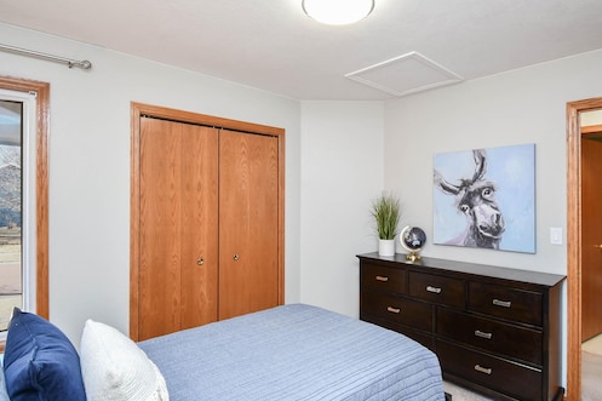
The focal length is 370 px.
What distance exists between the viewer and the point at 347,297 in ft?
12.7

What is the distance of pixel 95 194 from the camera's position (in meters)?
2.60

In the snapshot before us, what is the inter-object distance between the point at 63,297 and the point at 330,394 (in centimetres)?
190

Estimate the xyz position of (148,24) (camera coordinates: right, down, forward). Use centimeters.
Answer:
(-89, -104, 224)

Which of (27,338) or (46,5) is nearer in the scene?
(27,338)

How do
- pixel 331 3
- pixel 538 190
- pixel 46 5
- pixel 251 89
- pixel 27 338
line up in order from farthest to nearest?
1. pixel 251 89
2. pixel 538 190
3. pixel 46 5
4. pixel 331 3
5. pixel 27 338

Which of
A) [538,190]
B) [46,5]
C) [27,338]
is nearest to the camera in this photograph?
[27,338]

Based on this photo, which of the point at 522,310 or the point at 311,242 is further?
the point at 311,242

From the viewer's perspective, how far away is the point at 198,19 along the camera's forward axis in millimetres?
2154

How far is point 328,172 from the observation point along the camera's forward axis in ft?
12.4

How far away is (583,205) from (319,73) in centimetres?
289

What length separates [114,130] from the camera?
2.68 metres

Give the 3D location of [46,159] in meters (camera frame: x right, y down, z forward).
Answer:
(-1.56, -0.26, 2.41)

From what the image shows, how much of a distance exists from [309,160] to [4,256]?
2453 millimetres

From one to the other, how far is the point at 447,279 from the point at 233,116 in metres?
2.25

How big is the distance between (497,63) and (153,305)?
3.17 m

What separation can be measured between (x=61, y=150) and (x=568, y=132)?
3472mm

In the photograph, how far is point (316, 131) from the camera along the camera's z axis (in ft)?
12.4

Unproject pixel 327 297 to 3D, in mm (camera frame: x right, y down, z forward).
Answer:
(286, 995, 3805)

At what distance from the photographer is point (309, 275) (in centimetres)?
378

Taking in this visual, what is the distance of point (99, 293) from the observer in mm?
2623

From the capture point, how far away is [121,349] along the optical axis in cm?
131

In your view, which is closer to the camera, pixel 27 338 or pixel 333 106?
pixel 27 338
